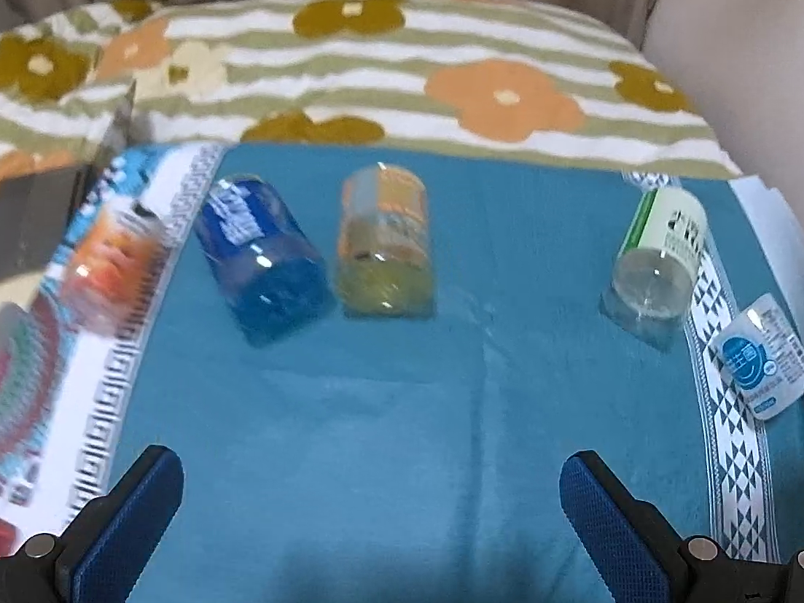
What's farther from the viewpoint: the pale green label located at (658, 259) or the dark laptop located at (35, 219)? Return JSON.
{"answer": "dark laptop"}
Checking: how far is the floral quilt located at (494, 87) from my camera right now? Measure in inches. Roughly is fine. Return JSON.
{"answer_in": 29}
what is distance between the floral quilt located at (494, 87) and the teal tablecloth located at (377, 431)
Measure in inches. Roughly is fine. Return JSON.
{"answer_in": 29}
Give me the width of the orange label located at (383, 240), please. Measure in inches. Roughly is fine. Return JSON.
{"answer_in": 2}
